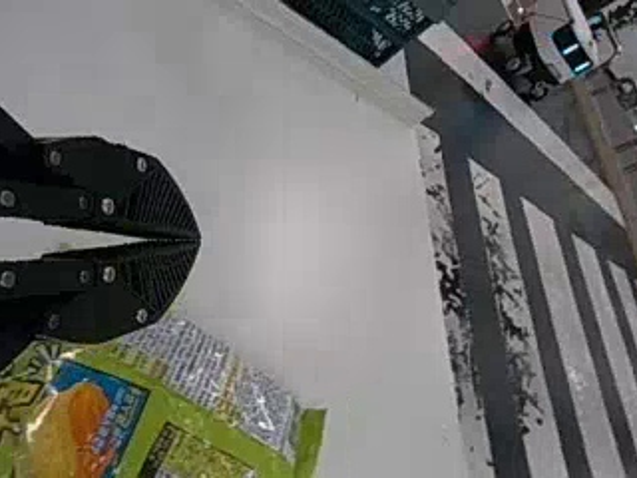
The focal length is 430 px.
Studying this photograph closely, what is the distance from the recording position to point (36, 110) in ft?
1.05

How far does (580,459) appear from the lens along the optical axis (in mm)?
2365

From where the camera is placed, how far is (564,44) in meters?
3.78

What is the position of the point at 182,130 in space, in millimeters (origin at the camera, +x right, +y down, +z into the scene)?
(-126, -101, 403)

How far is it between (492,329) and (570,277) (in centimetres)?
155.5

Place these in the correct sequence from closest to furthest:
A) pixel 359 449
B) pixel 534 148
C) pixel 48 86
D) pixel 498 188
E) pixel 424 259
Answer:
pixel 48 86, pixel 359 449, pixel 424 259, pixel 498 188, pixel 534 148

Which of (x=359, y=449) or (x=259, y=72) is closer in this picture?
(x=359, y=449)

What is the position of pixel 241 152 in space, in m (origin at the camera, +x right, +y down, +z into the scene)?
(-0.077, -0.088, 0.441)

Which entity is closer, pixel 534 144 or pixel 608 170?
pixel 534 144

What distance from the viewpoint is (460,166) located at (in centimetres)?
265.2

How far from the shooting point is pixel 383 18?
1.954 feet

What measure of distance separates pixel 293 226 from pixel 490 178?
278.1 centimetres

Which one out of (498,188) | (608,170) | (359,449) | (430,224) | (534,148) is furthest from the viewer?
(608,170)

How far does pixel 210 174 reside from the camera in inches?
15.92

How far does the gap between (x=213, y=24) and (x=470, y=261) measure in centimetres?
208.5

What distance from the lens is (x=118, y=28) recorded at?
392 mm

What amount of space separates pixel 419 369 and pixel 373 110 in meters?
0.37

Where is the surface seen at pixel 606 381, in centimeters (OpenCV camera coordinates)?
(209.0, 103.6, 306.7)

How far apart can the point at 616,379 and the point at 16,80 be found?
402.2cm

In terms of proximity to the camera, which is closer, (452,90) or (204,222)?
(204,222)

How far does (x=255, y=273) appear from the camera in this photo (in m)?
0.40

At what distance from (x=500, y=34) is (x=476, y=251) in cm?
312.3

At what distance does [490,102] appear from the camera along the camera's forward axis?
11.476ft
